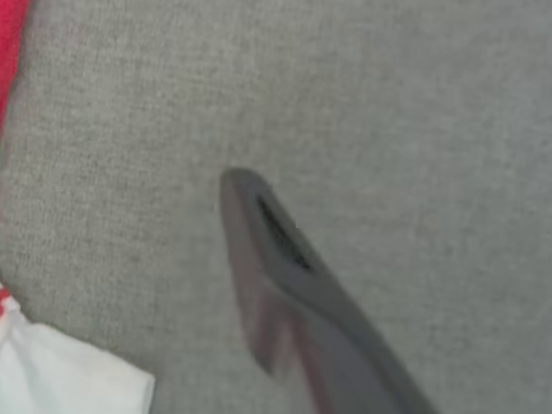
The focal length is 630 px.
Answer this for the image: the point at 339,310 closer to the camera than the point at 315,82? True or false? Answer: true
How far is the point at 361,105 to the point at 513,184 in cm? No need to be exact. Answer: approx. 5 cm
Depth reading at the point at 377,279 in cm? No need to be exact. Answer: approx. 21 cm
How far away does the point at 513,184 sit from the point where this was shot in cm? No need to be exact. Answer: approx. 22 cm
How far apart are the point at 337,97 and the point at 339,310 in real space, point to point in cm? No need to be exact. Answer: approx. 13 cm
